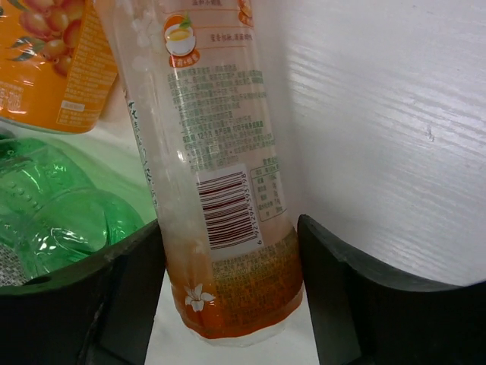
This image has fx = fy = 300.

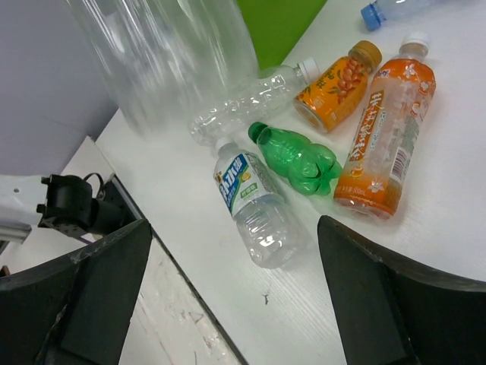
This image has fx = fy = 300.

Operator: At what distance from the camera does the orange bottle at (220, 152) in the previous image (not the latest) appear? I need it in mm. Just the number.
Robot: 105
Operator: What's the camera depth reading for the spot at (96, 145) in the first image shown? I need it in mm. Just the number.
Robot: 200
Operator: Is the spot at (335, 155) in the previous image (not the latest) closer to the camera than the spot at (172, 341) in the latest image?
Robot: Yes.
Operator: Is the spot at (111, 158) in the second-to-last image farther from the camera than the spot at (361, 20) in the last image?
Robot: No.
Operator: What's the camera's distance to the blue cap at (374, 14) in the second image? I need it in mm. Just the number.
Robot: 395
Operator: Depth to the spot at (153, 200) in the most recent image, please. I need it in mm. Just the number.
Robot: 546
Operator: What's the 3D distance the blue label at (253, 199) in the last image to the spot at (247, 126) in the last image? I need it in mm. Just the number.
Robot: 158
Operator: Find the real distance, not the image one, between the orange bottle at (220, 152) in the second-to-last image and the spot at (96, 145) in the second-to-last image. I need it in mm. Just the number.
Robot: 132
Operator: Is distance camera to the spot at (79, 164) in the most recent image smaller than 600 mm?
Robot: No.
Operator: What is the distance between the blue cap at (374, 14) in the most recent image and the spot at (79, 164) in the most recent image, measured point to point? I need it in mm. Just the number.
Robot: 677
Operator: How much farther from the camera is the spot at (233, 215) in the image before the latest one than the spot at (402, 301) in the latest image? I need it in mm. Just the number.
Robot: 39
